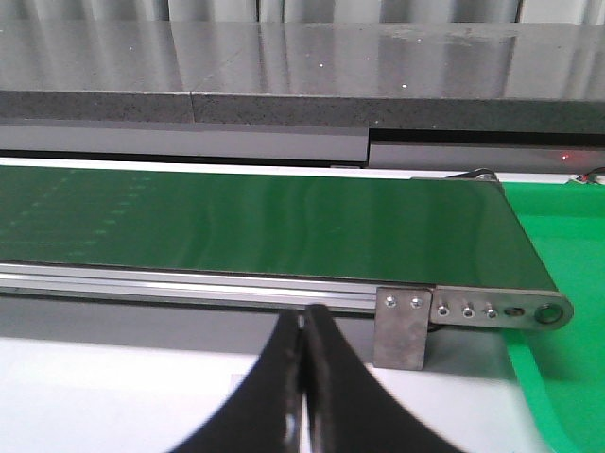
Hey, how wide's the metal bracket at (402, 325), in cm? That'd be about 3.3 cm.
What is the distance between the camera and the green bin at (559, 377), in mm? The green bin at (559, 377) sits about 304 mm away.
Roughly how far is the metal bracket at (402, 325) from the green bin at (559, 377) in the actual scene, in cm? Roughly 10.9 cm in a straight line.
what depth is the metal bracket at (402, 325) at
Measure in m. That's 0.297 m.
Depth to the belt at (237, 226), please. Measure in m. The belt at (237, 226) sits about 0.352 m away.
